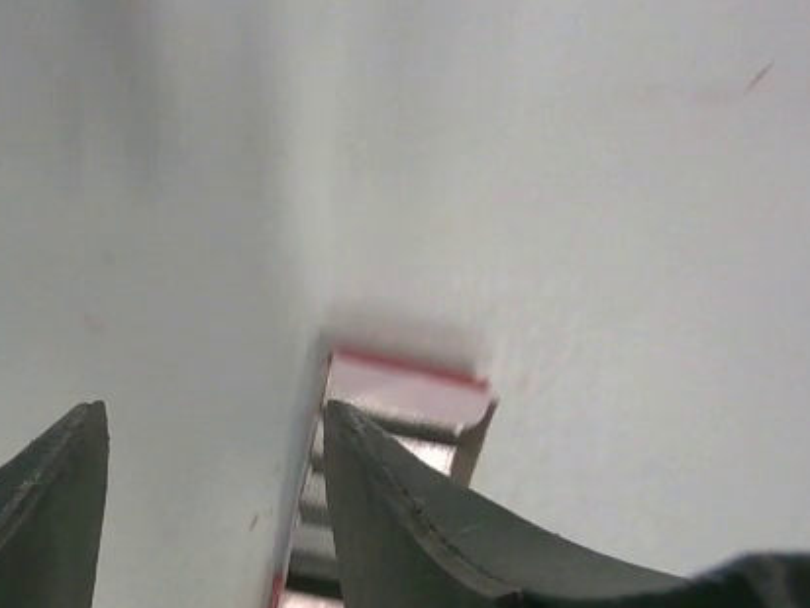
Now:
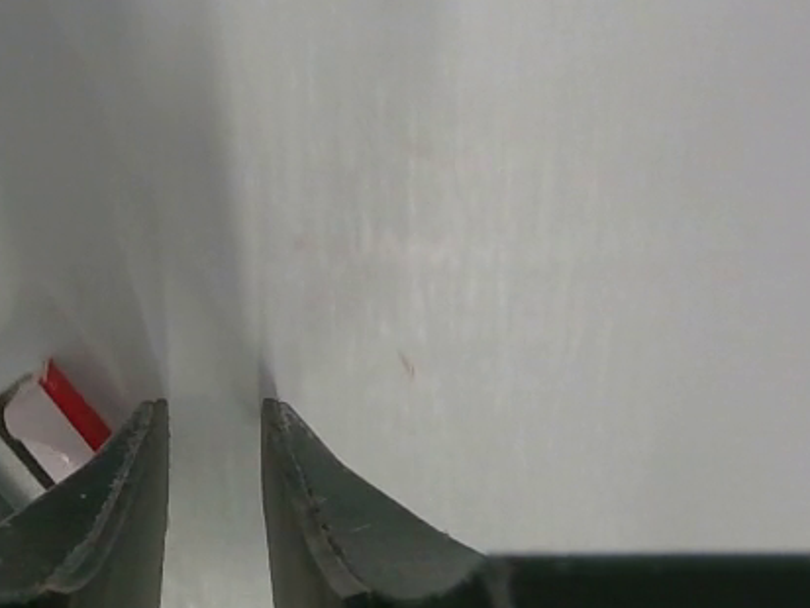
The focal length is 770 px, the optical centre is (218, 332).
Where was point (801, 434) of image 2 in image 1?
out of view
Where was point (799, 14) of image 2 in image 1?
out of view
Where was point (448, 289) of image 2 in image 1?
out of view
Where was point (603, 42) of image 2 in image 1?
hidden
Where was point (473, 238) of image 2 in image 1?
out of view
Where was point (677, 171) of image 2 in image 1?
out of view
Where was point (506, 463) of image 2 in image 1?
out of view
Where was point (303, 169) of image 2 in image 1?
out of view
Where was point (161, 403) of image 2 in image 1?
on the gripper
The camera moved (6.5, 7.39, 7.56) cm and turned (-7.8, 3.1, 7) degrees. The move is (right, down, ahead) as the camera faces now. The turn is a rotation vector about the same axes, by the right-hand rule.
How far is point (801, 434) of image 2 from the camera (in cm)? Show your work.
In image 1: out of view, so can't triangulate
Depth by eye ~ 15.7 cm
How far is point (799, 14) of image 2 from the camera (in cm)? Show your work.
In image 1: out of view, so can't triangulate
Depth by eye ~ 12.9 cm
